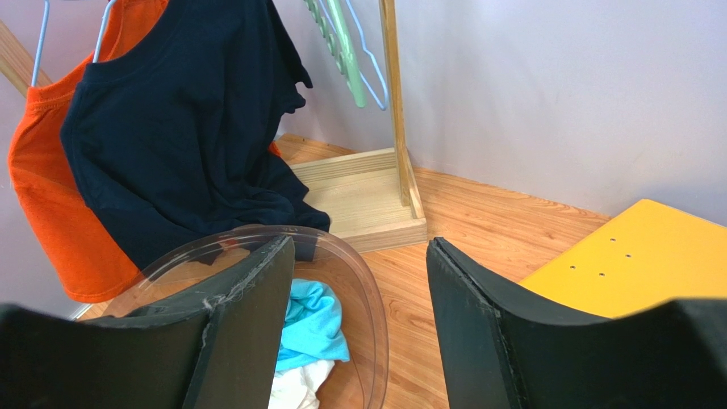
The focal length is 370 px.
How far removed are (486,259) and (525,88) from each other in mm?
294

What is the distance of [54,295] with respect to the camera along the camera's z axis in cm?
71.2

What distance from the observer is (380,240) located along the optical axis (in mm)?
672

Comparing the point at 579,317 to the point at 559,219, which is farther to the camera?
the point at 559,219

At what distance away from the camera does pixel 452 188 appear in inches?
30.66

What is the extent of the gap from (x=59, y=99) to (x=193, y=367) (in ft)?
1.740

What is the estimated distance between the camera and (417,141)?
0.796 metres

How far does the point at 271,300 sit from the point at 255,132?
1.973ft

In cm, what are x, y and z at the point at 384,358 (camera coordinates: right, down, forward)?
(3.2, 18.9, 44.6)

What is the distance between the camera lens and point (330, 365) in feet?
1.632

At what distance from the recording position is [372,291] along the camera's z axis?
0.506 meters

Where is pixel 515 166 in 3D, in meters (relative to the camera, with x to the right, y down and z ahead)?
(0.303, -0.071, 0.704)

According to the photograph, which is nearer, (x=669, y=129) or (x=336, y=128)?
(x=669, y=129)

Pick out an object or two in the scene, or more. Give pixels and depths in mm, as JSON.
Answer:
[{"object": "orange shirt", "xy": [60, 204], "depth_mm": 454}, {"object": "navy shirt", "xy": [179, 128], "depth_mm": 532}]

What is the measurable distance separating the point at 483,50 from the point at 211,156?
48.2 cm

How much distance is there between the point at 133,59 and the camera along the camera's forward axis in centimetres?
45.6

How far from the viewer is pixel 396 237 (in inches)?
26.42

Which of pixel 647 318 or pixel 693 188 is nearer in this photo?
pixel 647 318
